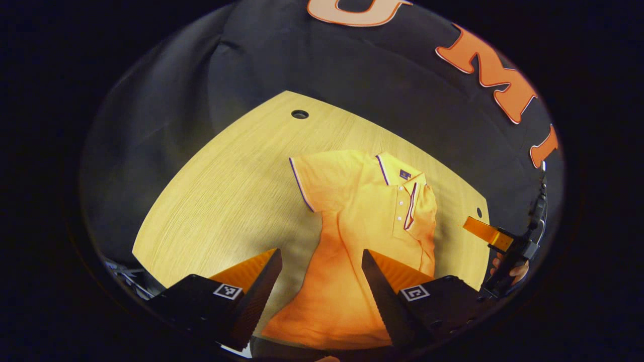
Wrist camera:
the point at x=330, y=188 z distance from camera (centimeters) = 35.7
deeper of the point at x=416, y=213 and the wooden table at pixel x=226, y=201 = point at x=416, y=213
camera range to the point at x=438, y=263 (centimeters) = 30.4
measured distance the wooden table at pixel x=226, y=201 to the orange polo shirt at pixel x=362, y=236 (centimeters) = 28.8
